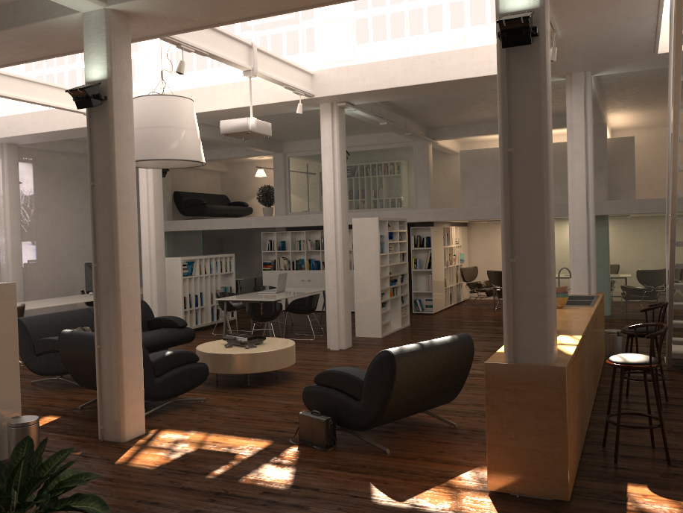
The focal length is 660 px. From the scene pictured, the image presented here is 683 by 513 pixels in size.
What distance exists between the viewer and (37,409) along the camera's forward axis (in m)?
9.30

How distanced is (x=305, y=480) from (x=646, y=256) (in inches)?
512

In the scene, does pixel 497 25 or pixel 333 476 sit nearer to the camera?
pixel 497 25

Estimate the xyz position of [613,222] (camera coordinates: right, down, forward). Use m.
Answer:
(6.85, -0.86, 16.71)

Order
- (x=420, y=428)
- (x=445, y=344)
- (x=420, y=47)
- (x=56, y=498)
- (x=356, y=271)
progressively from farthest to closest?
(x=356, y=271) → (x=420, y=47) → (x=420, y=428) → (x=445, y=344) → (x=56, y=498)

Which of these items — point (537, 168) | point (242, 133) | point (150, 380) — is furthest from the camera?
point (242, 133)

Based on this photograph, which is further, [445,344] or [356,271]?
[356,271]

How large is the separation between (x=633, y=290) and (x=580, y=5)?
10.4 m

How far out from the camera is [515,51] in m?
5.66

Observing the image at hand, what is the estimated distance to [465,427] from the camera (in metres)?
7.88

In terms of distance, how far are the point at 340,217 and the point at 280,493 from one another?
26.0ft

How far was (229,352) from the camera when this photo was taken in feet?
33.5

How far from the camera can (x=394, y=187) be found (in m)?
19.7

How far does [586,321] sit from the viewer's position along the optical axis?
818cm

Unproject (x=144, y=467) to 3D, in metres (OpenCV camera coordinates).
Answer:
(-2.04, 2.17, 6.81)

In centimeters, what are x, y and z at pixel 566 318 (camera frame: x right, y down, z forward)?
(291, 79, 857)

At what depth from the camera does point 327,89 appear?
12537mm

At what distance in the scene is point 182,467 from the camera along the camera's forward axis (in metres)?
6.76

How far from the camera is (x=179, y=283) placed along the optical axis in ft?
52.7

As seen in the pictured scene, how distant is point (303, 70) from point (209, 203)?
43.8 feet

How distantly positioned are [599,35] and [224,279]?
11966 millimetres

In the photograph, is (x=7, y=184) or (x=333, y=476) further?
(x=7, y=184)

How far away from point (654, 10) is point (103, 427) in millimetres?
8398
